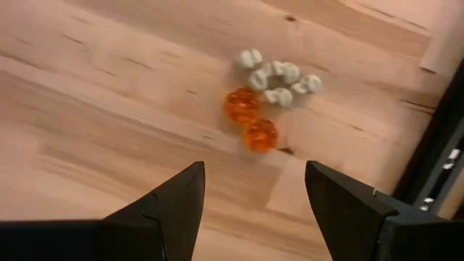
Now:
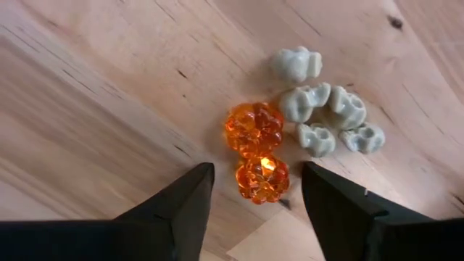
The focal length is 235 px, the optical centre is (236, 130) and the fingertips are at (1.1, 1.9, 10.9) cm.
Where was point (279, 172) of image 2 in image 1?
[267, 125]
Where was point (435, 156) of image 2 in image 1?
[368, 79]
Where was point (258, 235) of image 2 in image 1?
[281, 183]
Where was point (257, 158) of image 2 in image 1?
[249, 120]
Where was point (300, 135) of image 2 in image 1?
[267, 97]
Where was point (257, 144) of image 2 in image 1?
[246, 113]
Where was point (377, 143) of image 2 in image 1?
[315, 83]
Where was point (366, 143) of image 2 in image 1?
[307, 85]
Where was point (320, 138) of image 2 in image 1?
[279, 93]
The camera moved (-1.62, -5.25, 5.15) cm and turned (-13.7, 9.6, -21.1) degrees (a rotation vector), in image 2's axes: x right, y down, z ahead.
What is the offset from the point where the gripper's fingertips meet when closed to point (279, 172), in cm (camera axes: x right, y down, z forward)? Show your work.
Match in image 1: (267, 125)
Lens distortion: small
Corrected for the turn = (267, 125) rotated by (13.7, -9.6, 21.1) degrees = (239, 74)
Shift in y = 74 − 172 = -98 px
Pixels from centre = 74 − 130 = -56 px
Depth = (focal length × move down − pixels from centre × move ahead) / shift = (235 × (-5.25) − (-56) × 5.15) / (-98) = (-1233.75 − (-288.4)) / (-98) = -945.35 / (-98) = 9.6 cm
Right of the camera = (x − centre x) × depth / focal length = (279 − 236) × 9.6 / 235 = 1.8 cm
Down from the camera = (y − centre y) × depth / focal length = (172 − 130) × 9.6 / 235 = 1.7 cm
Offset = (right, down, depth) − fingertips = (1.8, 1.7, 9.6) − (1.1, 1.9, 10.9) = (0.7, -0.2, -1.3) cm
Is that point where the fingertips would close? yes
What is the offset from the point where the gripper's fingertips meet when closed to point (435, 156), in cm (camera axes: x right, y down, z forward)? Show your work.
Match in image 1: (368, 79)
Lens distortion: small
Corrected for the turn = (368, 79) rotated by (13.7, -9.6, 21.1) degrees = (345, 69)
Shift in x = 345 − 435 = -90 px
Pixels from centre = 345 − 236 = 109 px
Depth = (focal length × move right − pixels from centre × move ahead) / shift = (235 × (-1.62) − 109 × 5.15) / (-90) = (-380.7 − 561.35) / (-90) = -942.05 / (-90) = 10.5 cm
Right of the camera = (x − centre x) × depth / focal length = (435 − 236) × 10.5 / 235 = 8.9 cm
Down from the camera = (y − centre y) × depth / focal length = (156 − 130) × 10.5 / 235 = 1.2 cm
Offset = (right, down, depth) − fingertips = (8.9, 1.2, 10.5) − (1.1, 1.9, 10.9) = (7.8, -0.7, -0.4) cm
Is that point where the fingertips would close? no
